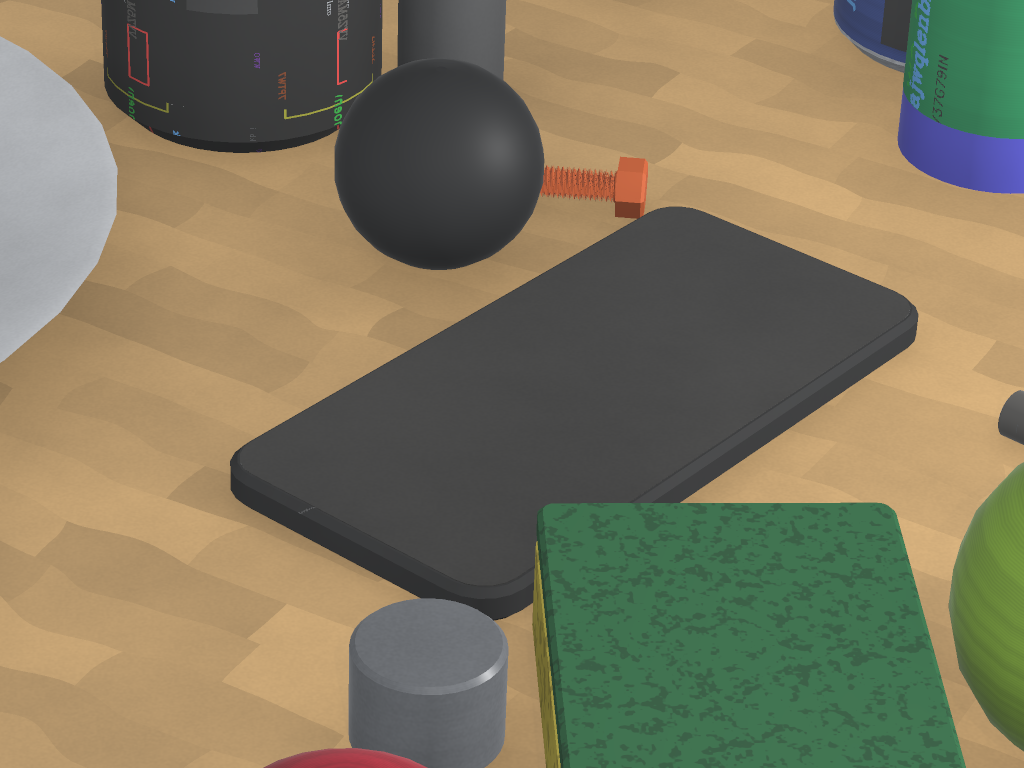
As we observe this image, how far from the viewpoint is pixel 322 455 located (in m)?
0.649

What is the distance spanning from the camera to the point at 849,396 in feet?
2.265

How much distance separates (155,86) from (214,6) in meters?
0.029

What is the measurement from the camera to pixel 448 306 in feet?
2.354

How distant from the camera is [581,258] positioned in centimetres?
72.1

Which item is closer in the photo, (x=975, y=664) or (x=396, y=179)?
(x=975, y=664)

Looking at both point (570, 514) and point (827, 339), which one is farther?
point (827, 339)

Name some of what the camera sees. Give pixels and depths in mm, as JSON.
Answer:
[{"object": "cylinder", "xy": [429, 684], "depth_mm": 562}]

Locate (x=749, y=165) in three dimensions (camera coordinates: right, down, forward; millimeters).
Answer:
(58, -54, 780)

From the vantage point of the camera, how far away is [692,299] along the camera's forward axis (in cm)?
70.7

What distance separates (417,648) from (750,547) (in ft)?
0.218

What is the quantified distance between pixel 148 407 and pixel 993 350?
18.9 cm

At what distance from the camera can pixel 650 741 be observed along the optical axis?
1.771ft

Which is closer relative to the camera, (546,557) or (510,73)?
(546,557)

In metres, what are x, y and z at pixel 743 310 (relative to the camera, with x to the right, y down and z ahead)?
(0.051, -0.016, 0.704)

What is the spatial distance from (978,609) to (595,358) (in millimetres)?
147

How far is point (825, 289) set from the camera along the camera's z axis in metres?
0.713

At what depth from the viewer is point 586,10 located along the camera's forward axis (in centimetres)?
85.3
